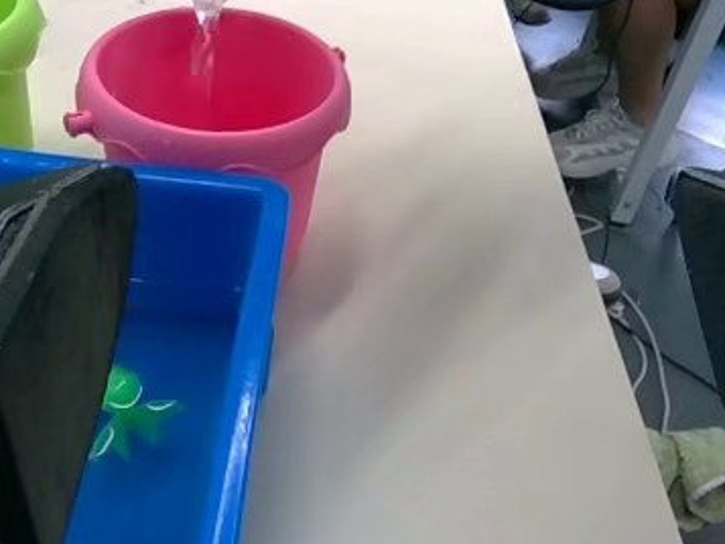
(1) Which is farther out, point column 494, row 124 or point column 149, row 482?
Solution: point column 494, row 124
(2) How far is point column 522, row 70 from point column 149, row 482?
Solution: 38.7cm
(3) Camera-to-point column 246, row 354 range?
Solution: 22.9cm
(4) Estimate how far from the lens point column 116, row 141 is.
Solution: 28.6cm
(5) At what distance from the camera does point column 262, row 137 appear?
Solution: 28.2cm
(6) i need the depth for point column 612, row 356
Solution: 35.3cm
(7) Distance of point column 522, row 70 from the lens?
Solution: 53.8cm
